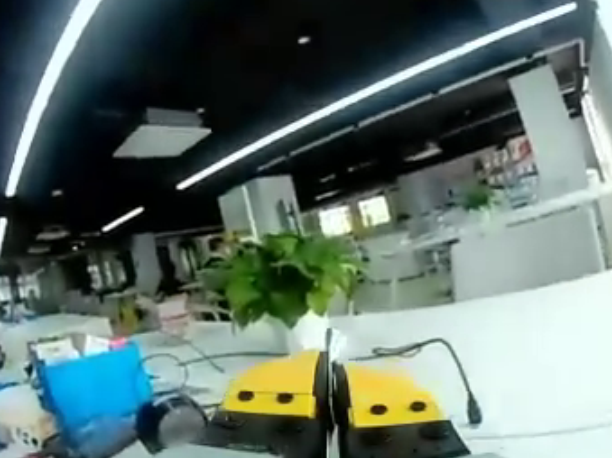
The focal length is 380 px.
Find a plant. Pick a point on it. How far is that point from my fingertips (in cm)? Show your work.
Where the fingertips would meet: pixel (381, 328), depth ≈ 12.8 cm
Plant: pixel (284, 276), depth ≈ 80.3 cm
Forward = object depth − fingertip depth = 80.3 − 12.8 = 67.5 cm
Right of the fingertips ≈ -15.4 cm
Down from the fingertips ≈ 17.1 cm
Total distance = √(forward² + right² + down²) = √(67.5² + (-15.4)² + 17.1²) = 71.3 cm
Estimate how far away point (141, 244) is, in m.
5.258
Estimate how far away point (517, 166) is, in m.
5.349
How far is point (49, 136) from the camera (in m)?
3.244
